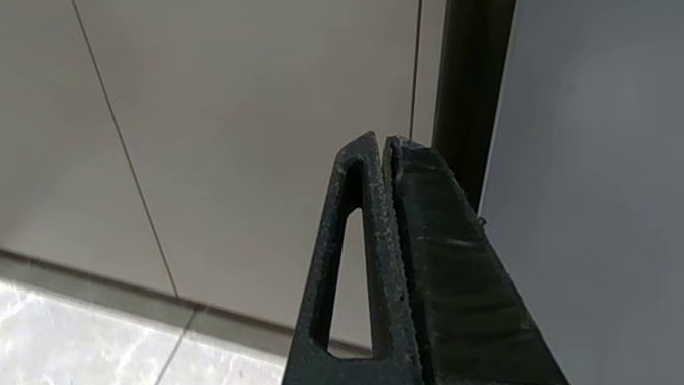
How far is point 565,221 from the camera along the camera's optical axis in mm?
484

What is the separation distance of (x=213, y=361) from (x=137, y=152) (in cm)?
38.1

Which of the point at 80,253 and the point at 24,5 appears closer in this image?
the point at 24,5

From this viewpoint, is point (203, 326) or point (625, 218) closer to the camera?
point (625, 218)

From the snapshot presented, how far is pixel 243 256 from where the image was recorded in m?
0.82

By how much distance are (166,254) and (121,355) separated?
0.21m

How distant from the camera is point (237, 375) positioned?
3.095 feet

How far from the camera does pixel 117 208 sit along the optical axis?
81.9cm

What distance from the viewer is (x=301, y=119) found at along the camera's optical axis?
614 millimetres

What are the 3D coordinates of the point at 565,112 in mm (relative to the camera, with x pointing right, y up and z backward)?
(142, 51, -414)

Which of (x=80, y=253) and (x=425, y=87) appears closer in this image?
(x=425, y=87)

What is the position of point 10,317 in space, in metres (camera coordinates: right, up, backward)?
(-0.530, -0.199, -1.026)

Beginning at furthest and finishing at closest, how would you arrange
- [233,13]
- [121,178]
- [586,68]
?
[121,178] > [233,13] > [586,68]

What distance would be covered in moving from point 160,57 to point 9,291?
659 millimetres

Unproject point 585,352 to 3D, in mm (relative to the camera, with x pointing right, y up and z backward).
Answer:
(225, -148, -605)

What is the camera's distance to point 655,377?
1.935ft

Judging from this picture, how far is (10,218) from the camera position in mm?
915

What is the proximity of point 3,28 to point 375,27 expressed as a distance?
1.255ft

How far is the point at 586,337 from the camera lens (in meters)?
0.58

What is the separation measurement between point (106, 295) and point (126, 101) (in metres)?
0.49

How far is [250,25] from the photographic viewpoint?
546 mm

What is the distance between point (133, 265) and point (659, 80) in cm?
73.9

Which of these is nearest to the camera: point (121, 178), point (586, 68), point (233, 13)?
point (586, 68)
